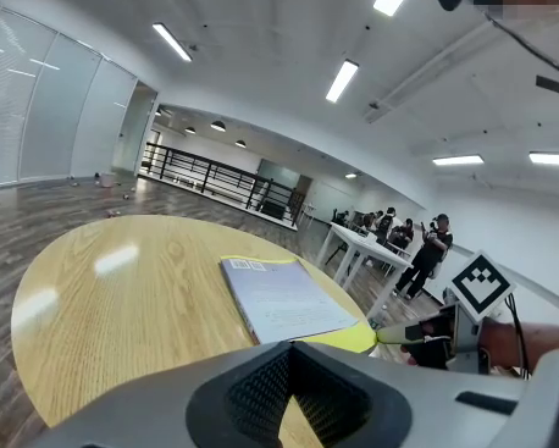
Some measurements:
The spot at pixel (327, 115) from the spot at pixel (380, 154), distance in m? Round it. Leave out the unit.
1.7

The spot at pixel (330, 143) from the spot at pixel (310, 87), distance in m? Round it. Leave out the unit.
1.4

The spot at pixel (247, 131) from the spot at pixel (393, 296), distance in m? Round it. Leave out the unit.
5.7

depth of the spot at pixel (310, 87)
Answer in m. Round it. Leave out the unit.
4.0

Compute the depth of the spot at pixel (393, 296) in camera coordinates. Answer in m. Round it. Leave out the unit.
2.8

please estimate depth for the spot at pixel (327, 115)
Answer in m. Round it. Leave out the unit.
4.3

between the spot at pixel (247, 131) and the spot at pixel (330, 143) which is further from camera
spot at pixel (247, 131)

